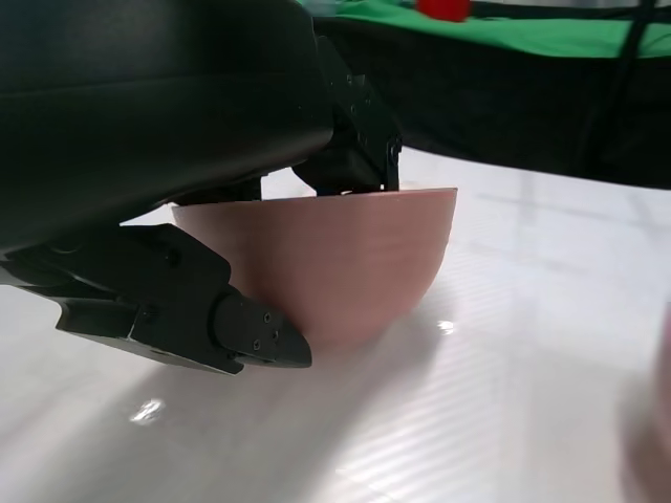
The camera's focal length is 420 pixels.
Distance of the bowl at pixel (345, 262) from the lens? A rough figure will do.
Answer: 5 inches
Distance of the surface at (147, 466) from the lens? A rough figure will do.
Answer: 5 inches
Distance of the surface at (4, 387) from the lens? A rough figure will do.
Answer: 6 inches
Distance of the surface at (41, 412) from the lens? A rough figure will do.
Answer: 6 inches
